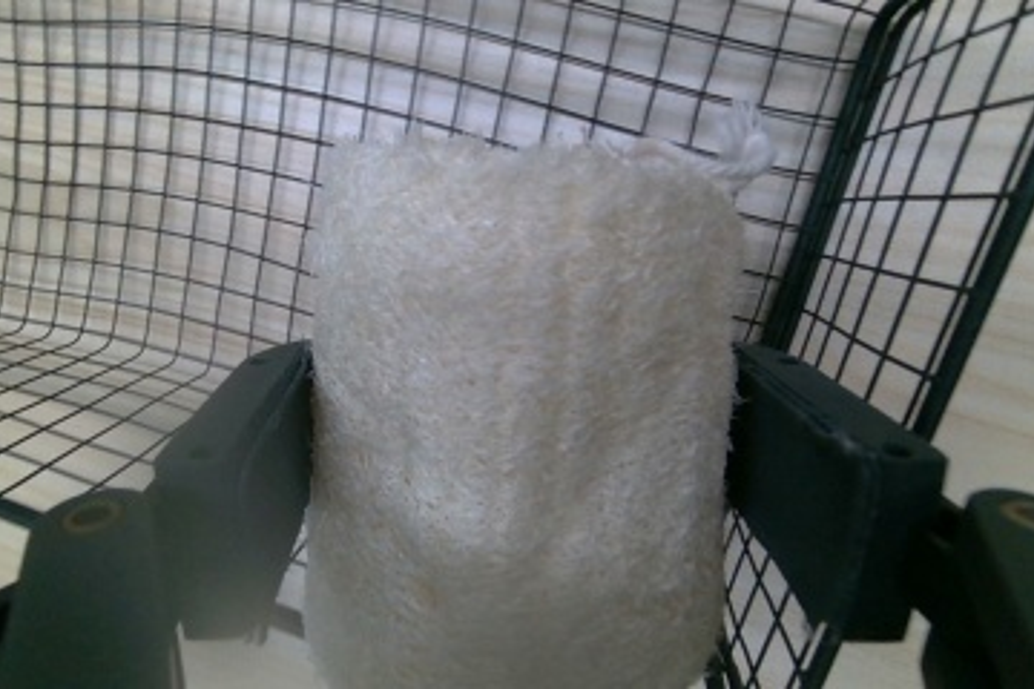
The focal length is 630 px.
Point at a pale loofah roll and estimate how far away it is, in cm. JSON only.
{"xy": [524, 363], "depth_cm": 7.6}
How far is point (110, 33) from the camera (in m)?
0.195
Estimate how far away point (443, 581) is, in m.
0.080
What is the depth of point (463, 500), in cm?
7.8
